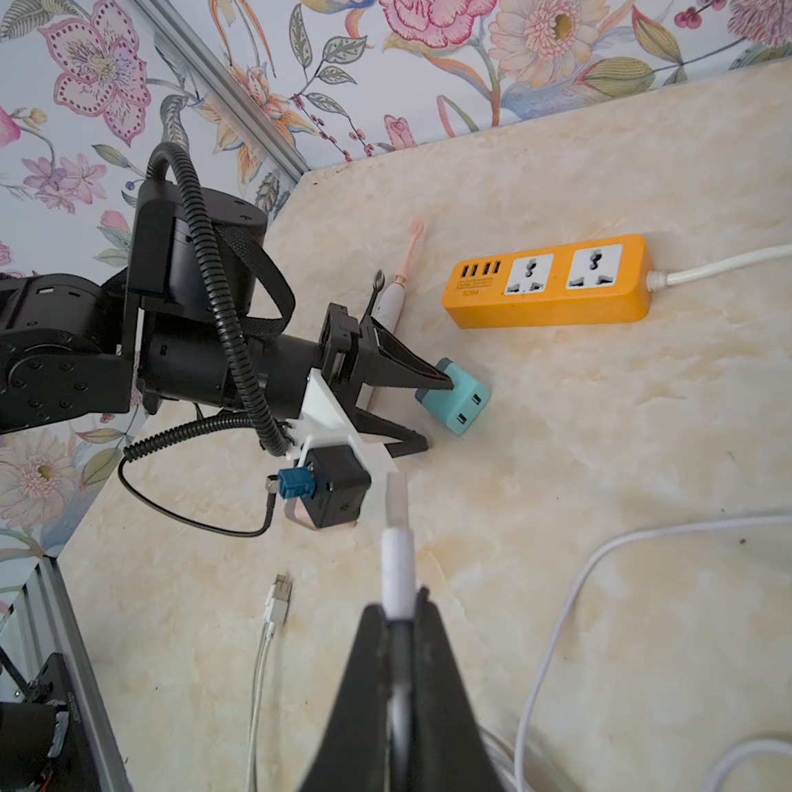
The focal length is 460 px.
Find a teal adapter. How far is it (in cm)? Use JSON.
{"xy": [456, 404], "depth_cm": 34.4}
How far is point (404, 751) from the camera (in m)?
0.07
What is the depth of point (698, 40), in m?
0.40
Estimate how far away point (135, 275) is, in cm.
24.5
